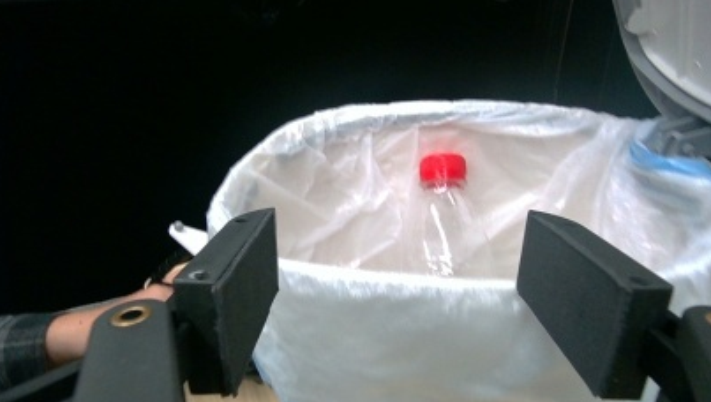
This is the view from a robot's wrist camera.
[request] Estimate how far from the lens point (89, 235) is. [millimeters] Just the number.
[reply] 879
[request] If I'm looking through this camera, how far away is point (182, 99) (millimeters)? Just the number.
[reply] 806
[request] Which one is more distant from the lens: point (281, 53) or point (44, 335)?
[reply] point (281, 53)
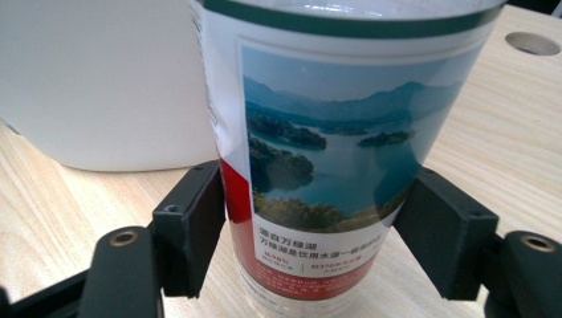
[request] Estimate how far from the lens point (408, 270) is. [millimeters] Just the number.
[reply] 151
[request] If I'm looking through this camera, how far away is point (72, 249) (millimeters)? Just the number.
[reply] 161
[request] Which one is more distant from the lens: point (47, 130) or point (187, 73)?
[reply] point (47, 130)
